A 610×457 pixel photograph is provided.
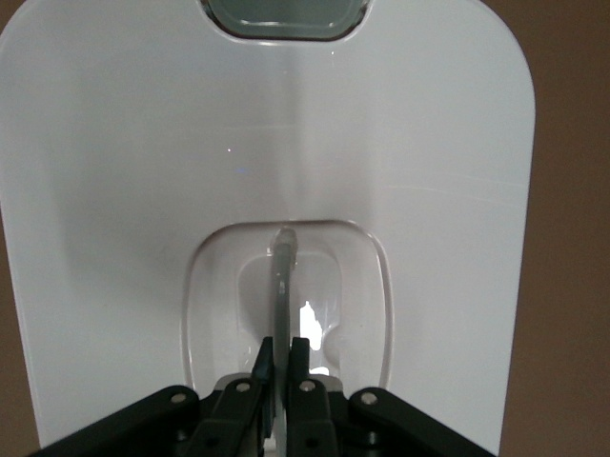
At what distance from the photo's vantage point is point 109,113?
0.172m

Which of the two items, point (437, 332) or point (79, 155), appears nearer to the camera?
point (79, 155)

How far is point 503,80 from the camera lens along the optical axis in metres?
0.200

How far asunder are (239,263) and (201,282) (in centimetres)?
2.2

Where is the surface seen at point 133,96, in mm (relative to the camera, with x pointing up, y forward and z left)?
(63, 171, 81)

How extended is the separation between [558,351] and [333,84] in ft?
1.268

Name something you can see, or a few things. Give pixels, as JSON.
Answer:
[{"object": "clear handle", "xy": [282, 266]}]

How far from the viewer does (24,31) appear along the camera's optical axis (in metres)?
0.225

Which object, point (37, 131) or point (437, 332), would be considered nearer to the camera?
point (37, 131)

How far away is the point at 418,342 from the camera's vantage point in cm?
21.1

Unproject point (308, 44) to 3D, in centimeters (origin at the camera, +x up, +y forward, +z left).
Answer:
(9.0, 17.5, 0.0)

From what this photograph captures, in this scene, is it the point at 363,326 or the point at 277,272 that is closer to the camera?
the point at 277,272

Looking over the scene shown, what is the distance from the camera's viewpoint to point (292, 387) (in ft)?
0.395

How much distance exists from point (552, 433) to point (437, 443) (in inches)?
17.31

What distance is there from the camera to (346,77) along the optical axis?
7.11 inches

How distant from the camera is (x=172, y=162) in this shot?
0.178m

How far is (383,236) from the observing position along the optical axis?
7.85 inches

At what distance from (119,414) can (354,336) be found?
127mm
